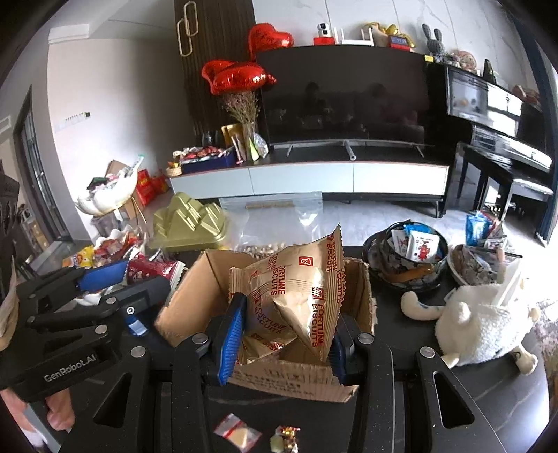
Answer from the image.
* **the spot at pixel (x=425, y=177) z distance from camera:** 108.8 cm.
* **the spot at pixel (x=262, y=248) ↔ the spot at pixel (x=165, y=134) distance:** 300.5 cm.
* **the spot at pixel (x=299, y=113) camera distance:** 127.7 cm.
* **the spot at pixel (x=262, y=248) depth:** 44.7 cm.
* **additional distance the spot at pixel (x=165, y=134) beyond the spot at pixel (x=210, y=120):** 101.6 cm.
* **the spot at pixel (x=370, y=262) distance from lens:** 43.4 cm.
